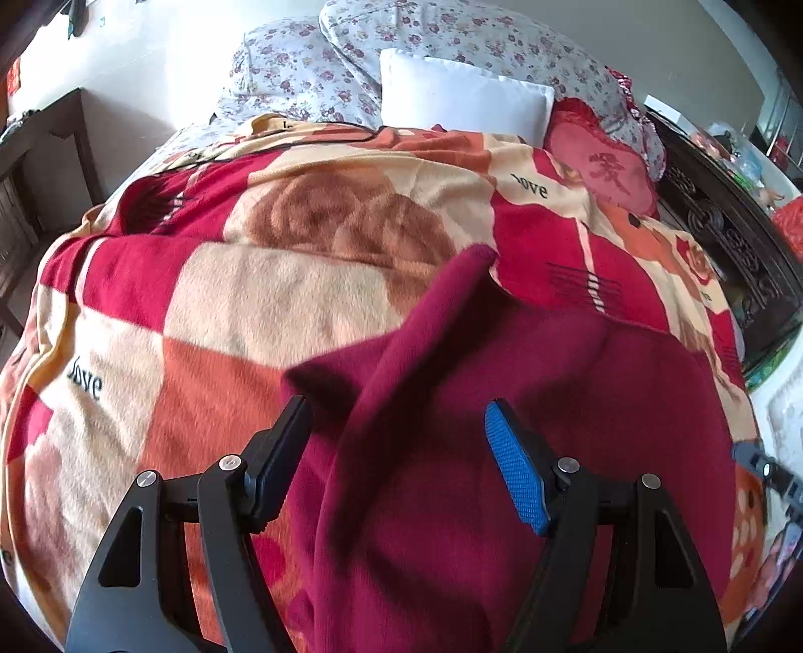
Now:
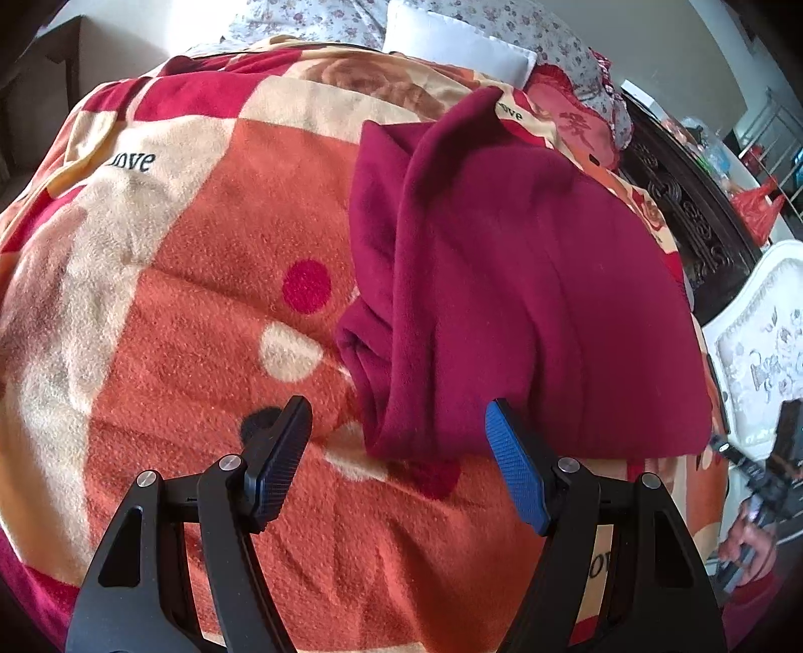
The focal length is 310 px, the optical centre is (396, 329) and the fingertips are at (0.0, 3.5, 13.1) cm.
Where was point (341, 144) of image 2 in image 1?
[277, 374]
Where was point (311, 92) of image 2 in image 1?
[237, 283]
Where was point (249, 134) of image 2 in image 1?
[178, 361]
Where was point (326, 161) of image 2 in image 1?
[264, 401]
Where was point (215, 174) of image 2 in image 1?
[156, 418]
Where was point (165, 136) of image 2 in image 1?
[106, 352]
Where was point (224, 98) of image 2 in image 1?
[149, 296]
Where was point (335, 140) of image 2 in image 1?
[270, 369]
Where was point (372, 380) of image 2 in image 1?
out of view
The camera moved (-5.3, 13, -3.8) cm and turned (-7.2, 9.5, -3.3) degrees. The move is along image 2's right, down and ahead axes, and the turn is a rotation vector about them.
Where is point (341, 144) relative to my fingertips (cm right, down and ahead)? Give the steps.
In image 1: (277, 374)
Lens distortion: too large to triangulate
Depth by eye ≈ 18.6 cm
Right of the camera ≈ -3.9 cm
Down from the camera ≈ -12.9 cm
From the fingertips = (right, down, depth) - fingertips = (-3.9, -12.9, 18.6) - (0.0, 3.5, 13.1) = (-3.9, -16.4, 5.5) cm
Would closing now pinch that exact spot? no
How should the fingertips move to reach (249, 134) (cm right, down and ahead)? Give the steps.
In image 1: (178, 361)
Lens distortion: too large to triangulate
Depth by eye ≈ 16.8 cm
Right of the camera ≈ -10.3 cm
Down from the camera ≈ -13.7 cm
From the fingertips = (right, down, depth) - fingertips = (-10.3, -13.7, 16.8) - (0.0, 3.5, 13.1) = (-10.3, -17.2, 3.7) cm
Would closing now pinch that exact spot? no
